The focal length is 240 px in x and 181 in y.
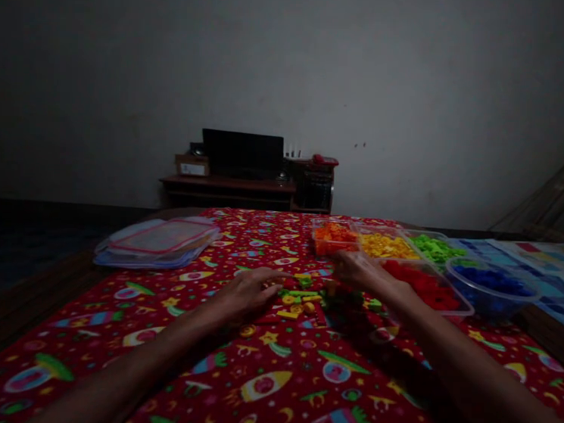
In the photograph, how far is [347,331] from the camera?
30.5cm

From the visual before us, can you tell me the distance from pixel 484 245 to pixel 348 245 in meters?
1.335

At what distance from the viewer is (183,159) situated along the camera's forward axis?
168.2 cm

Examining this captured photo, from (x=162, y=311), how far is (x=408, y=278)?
15.46 inches

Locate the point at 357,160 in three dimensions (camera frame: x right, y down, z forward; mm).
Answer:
(616, -533, 1919)

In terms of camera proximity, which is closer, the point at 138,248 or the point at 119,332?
the point at 119,332

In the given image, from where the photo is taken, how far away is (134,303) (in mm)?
382

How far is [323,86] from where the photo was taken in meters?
1.775

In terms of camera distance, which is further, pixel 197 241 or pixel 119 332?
pixel 197 241

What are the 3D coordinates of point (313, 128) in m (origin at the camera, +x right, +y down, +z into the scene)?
(0.244, -0.779, 1.819)

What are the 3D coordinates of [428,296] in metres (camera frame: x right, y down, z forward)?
(0.236, 0.181, 0.329)

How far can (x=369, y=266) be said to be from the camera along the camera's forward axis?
30.8cm

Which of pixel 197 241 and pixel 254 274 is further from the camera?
pixel 197 241

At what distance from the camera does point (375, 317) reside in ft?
1.087

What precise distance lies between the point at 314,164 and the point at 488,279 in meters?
1.476

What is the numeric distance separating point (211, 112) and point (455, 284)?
6.227 feet

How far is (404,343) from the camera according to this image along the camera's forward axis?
280 mm

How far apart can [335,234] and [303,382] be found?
0.371 m

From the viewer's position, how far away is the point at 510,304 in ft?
0.995

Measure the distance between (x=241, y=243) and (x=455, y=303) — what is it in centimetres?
47.9

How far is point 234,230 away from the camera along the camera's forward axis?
26.90 inches
